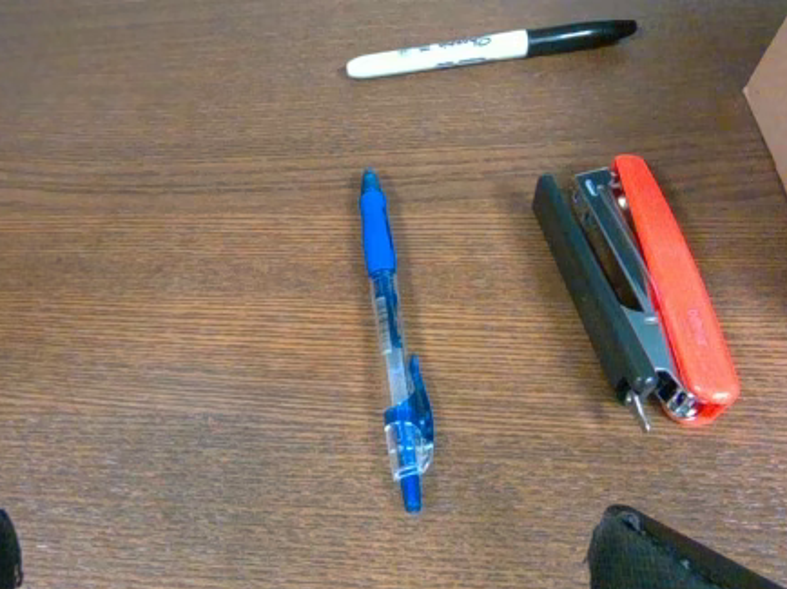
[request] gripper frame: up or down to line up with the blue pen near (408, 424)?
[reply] Down.
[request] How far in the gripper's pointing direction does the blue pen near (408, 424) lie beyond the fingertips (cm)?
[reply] 8.9 cm.
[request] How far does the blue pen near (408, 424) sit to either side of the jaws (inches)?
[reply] Right 1.3 in.
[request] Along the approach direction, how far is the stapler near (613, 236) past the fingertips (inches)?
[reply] 5.1 in.
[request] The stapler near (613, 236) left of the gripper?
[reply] No.
